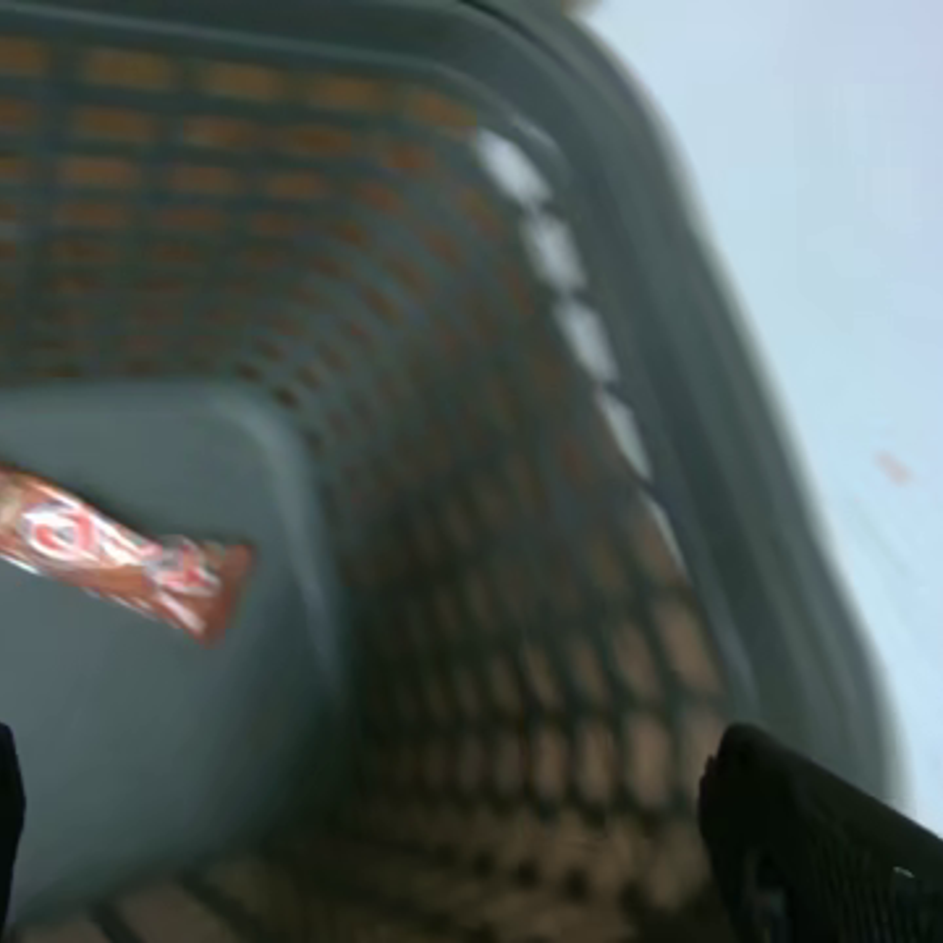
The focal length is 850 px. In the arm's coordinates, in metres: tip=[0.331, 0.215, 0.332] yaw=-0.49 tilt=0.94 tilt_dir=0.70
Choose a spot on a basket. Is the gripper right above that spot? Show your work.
Basket: pixel (265, 258)
Going straight down, the gripper lands at: (9, 804)
Offset right in the picture ≈ 0.051 m
Offset up in the picture ≈ 0.208 m
Picture right, in the arm's axes = (cos(yaw), sin(yaw)) = (cos(-0.49), sin(-0.49)) = (0.882, -0.471)
Picture up, in the arm's axes = (-sin(yaw), cos(yaw)) = (0.471, 0.882)
Move = offset right · picture right + offset up · picture up = 0.051 · (0.882, -0.471) + 0.208 · (0.471, 0.882) = (0.143, 0.159) m
Goal = tip + move = (0.331, 0.215) + (0.143, 0.159) = (0.474, 0.374) m
Length of the move = √(0.143² + 0.159²) = 0.214 m
Lined up (within 0.02 m)? 0.214 ≥ 0.02, so no
